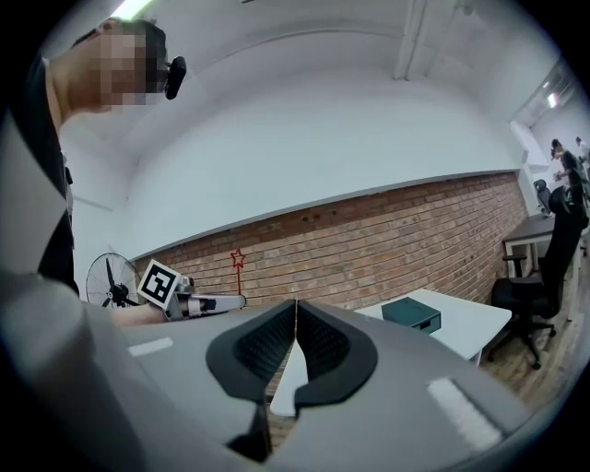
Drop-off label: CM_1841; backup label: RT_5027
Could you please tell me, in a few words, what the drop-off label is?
It is CM_1841
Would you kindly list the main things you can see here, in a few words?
Gripper, person, fan, table, box, chair, wall
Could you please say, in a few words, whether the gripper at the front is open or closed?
Closed, its tips together
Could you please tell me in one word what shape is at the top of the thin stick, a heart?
Star
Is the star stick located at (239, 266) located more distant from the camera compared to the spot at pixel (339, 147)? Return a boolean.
true
